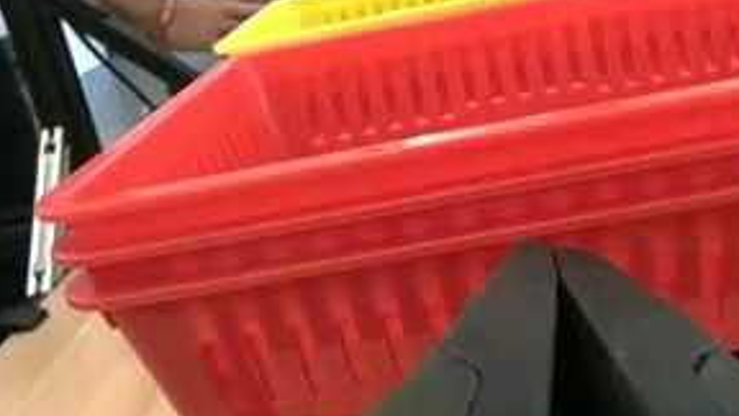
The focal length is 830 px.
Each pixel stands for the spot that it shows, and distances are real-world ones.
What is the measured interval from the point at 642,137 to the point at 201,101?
108mm

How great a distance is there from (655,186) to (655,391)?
0.054 meters

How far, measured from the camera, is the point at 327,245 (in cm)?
12.2

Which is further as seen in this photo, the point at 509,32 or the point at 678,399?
the point at 509,32

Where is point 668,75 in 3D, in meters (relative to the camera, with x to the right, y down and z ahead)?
(0.083, -0.037, 0.223)

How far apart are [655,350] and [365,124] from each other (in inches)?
6.76

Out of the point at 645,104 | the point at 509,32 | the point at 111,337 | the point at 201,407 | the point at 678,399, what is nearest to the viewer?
the point at 678,399

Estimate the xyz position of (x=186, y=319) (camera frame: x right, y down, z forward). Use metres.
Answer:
(-0.027, 0.016, 0.132)

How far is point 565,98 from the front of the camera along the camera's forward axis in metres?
0.227

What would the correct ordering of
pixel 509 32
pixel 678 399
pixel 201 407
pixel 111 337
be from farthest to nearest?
pixel 111 337
pixel 509 32
pixel 201 407
pixel 678 399

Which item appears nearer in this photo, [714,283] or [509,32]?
[714,283]

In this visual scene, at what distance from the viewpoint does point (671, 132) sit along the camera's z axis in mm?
110

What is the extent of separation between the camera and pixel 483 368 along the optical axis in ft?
0.234

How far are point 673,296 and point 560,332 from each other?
0.046 metres

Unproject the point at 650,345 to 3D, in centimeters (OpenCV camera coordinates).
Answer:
(2.6, 1.2, 7.5)

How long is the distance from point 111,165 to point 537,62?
0.126 metres

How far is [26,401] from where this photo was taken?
0.545 metres

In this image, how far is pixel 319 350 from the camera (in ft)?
0.437

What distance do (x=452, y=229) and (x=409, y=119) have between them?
0.122 meters

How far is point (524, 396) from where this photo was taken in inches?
2.62

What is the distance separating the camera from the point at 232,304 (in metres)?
0.130

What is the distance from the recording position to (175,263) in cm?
12.7

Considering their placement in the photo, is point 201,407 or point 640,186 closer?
point 640,186
